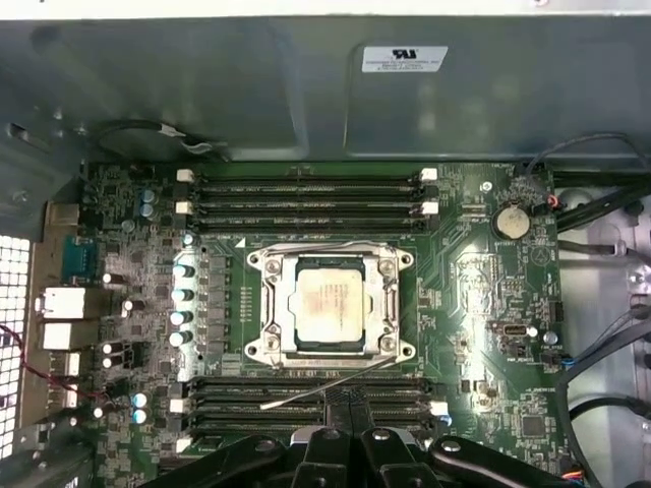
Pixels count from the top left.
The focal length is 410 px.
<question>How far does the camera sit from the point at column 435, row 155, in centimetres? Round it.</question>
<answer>25</answer>
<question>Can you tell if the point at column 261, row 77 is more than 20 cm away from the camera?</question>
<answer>no</answer>
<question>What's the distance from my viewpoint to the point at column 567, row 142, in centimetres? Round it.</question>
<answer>22</answer>
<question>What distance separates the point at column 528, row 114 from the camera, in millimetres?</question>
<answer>193</answer>
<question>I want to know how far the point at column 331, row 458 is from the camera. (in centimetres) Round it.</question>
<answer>10</answer>
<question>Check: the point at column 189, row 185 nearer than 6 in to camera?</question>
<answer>no</answer>
